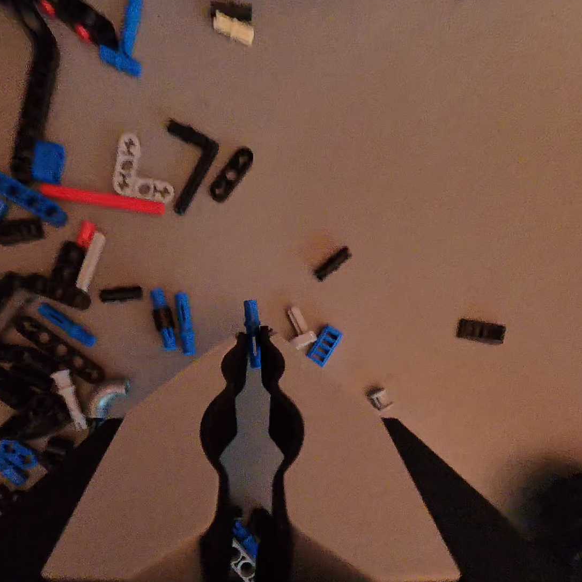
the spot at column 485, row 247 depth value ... 194mm.
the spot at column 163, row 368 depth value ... 167mm.
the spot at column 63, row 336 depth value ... 165mm.
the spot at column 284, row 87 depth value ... 196mm.
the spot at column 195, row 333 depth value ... 171mm.
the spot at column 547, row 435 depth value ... 182mm.
